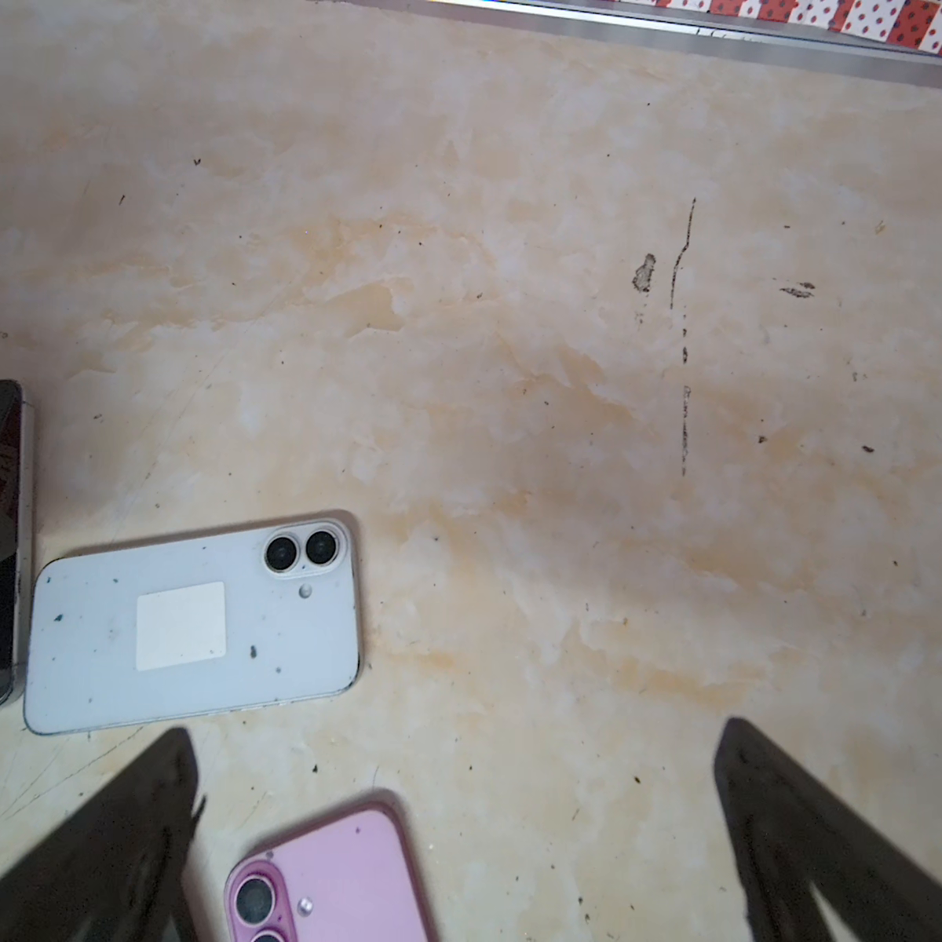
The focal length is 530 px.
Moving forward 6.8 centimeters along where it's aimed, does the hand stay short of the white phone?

yes

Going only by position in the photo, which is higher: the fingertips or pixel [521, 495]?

Pixel [521, 495] is higher in the photo.

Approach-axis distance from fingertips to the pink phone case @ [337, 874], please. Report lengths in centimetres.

That'd be 5.3 centimeters.

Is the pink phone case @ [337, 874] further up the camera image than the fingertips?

No.

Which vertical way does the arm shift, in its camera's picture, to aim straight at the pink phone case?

It's down.

